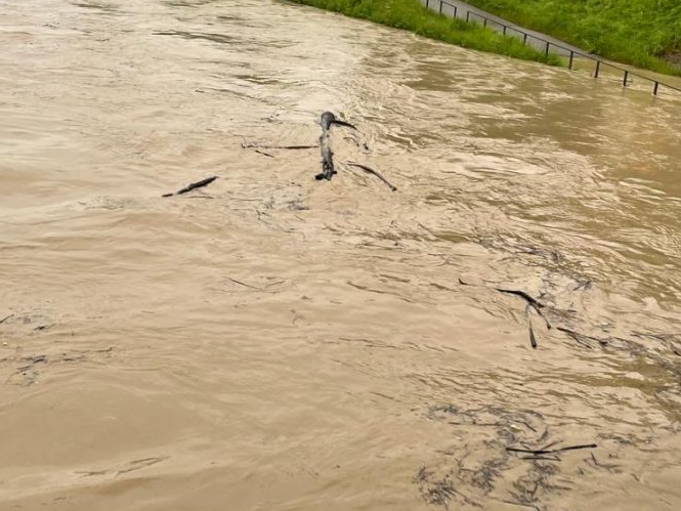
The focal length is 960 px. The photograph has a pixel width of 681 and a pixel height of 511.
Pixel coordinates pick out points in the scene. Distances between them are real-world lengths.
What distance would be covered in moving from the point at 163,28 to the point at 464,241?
17.6 m

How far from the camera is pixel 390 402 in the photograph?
25.0 ft

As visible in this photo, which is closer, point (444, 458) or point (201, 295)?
point (444, 458)

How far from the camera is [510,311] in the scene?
9635 mm

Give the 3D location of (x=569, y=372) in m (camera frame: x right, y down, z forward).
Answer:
(2.06, 1.05, 8.46)

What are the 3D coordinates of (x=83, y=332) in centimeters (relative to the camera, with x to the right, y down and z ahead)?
(-221, 66, 833)

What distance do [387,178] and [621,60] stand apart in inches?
646

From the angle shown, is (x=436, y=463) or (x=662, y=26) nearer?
(x=436, y=463)

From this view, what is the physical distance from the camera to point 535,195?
14029mm

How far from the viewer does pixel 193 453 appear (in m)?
6.74

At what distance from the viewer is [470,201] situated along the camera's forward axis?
1343cm

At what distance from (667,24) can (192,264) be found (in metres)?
23.2

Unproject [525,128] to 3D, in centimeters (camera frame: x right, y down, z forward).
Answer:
(364, -249, 1868)

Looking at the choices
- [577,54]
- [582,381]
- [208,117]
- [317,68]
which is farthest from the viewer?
[577,54]

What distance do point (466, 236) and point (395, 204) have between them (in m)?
1.42

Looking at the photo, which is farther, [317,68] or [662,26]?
[662,26]

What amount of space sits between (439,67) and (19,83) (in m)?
11.4

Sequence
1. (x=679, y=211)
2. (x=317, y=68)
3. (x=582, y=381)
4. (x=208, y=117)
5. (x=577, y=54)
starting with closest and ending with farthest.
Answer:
(x=582, y=381) < (x=679, y=211) < (x=208, y=117) < (x=317, y=68) < (x=577, y=54)

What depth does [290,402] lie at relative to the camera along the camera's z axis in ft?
24.6

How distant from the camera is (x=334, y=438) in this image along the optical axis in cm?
707

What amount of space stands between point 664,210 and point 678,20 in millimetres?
16983

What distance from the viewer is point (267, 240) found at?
10.9 metres

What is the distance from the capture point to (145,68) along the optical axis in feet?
68.0
